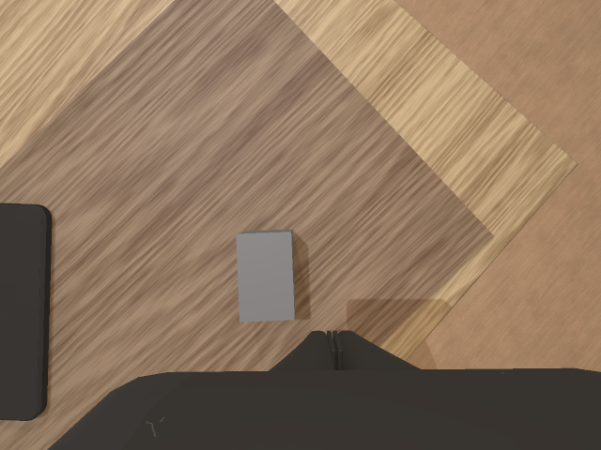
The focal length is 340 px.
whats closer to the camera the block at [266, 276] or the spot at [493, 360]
block at [266, 276]

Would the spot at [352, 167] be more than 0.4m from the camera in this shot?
nope

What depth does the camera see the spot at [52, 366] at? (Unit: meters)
0.228

